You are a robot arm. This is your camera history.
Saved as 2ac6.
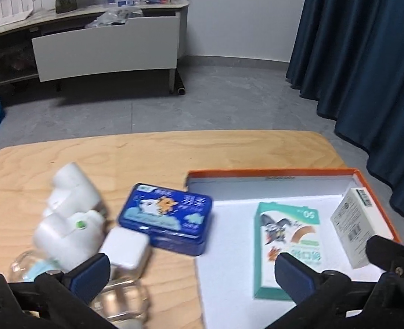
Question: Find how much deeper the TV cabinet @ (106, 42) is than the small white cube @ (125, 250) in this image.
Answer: About 0.720 meters further away.

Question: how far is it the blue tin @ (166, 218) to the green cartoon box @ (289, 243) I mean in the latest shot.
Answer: Best guess: 0.123 meters.

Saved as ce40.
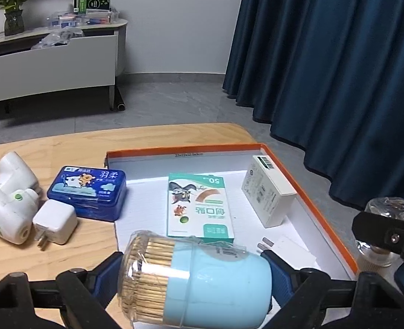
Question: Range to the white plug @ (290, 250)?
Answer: About 0.273 meters.

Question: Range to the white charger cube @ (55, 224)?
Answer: 0.252 meters or so.

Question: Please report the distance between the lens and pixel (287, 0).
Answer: Looks like 1.077 meters.

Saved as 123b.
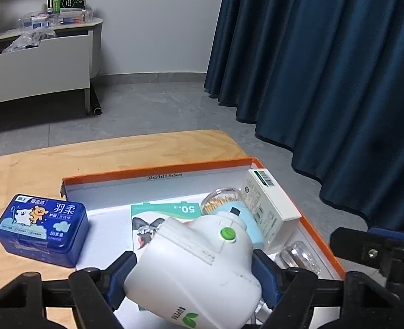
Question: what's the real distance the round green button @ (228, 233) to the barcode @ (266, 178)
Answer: About 0.171 meters apart.

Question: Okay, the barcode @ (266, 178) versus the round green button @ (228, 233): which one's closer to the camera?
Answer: Pretty sure it's the round green button.

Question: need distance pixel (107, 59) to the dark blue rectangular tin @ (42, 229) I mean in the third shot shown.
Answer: The distance is about 1.443 meters.

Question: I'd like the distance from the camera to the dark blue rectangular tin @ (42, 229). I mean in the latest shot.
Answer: It's roughly 0.212 meters from the lens.

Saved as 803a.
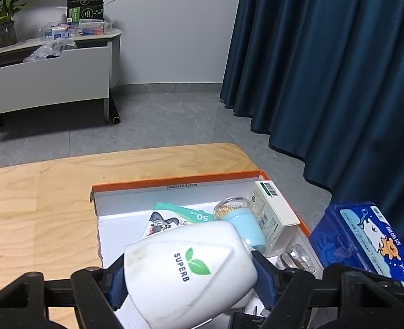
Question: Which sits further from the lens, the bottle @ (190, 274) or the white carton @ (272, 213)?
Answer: It's the white carton.

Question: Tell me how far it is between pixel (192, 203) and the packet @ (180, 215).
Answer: I'd say 0.060 meters.

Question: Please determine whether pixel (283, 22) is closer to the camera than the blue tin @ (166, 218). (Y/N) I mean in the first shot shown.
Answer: N

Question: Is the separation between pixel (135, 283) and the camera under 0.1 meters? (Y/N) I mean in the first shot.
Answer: N

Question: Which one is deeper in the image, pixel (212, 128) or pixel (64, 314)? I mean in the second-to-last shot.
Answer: That would be pixel (212, 128).

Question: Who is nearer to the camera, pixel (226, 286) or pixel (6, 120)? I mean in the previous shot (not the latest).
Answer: The closer one is pixel (226, 286).

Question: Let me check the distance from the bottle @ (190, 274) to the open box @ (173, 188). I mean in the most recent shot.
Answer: approx 0.226 meters

